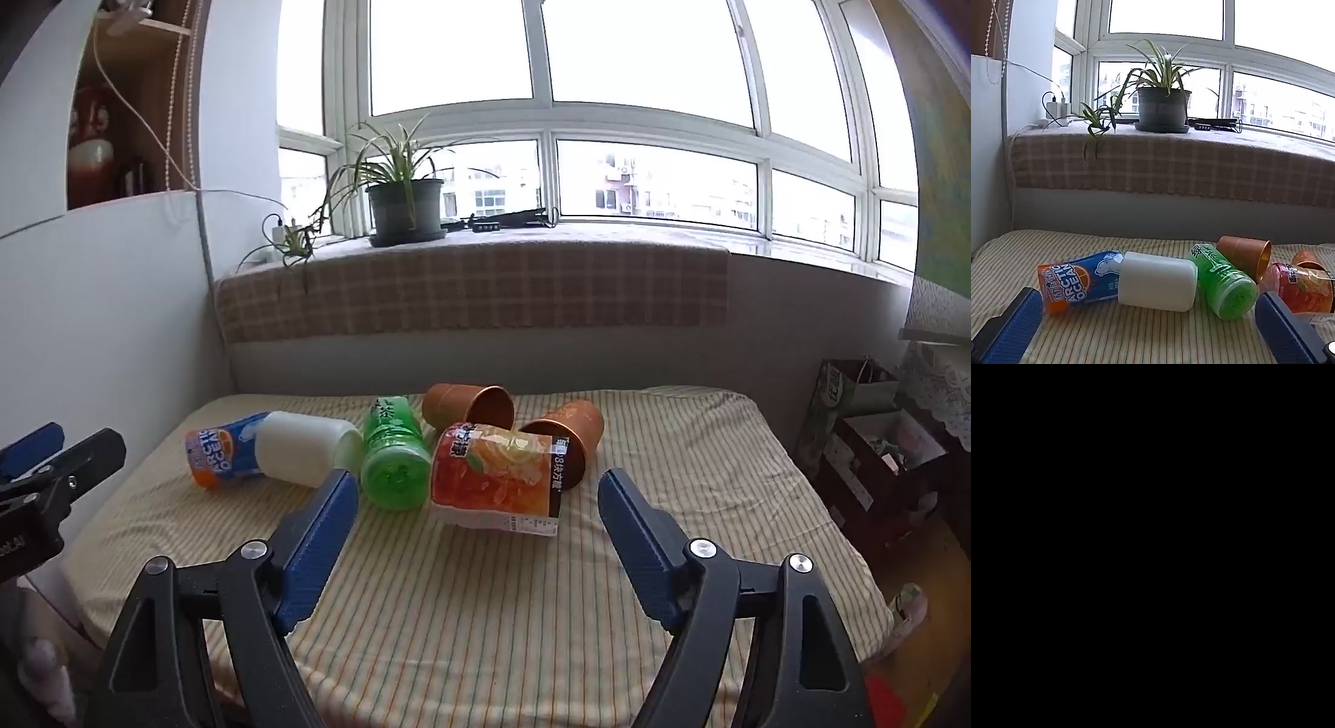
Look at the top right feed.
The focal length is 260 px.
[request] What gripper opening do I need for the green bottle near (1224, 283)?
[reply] 5.8 cm
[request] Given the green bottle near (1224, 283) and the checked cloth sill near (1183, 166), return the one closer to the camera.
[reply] The green bottle
